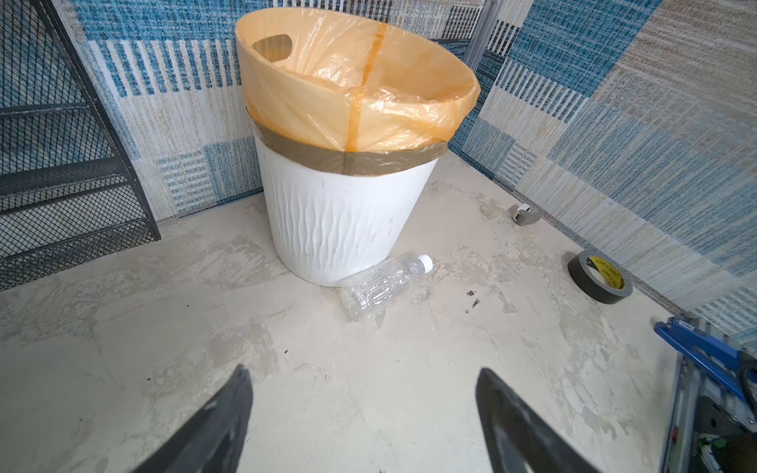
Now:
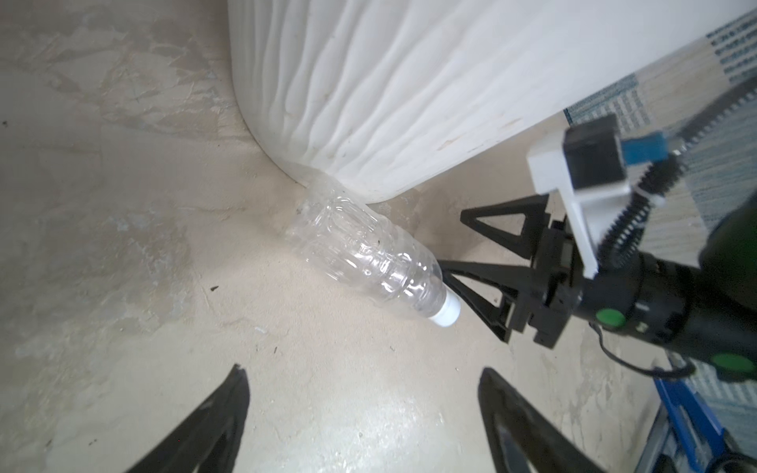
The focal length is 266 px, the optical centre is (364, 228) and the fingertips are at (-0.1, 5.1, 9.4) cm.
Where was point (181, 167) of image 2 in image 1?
[258, 298]
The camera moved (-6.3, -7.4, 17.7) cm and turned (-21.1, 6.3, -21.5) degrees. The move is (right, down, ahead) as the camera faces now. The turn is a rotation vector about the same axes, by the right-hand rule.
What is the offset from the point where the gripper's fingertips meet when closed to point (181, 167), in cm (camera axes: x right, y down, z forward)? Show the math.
Same point in image 1: (258, 298)
Lens distortion: small
Corrected for the turn = (258, 298) rotated by (21.1, -6.3, 21.5) degrees = (222, 150)
Parallax in x = 222 - 181 = 41 px
Pixels from centre = 222 - 364 = -142 px
Depth = (focal length * move right - pixels from centre * move ahead) / parallax = (266 * (-6.3) - (-142) * 17.7) / 41 = (-1675.8 - (-2513.4)) / 41 = 837.6 / 41 = 20.4 cm
Right of the camera ~ -13.9 cm
Down from the camera ~ -4.3 cm
From the fingertips = (right, down, depth) - fingertips = (-13.9, -4.3, 20.4) - (-0.1, 5.1, 9.4) = (-13.8, -9.4, 11.0) cm
Is that point where the fingertips would close? no
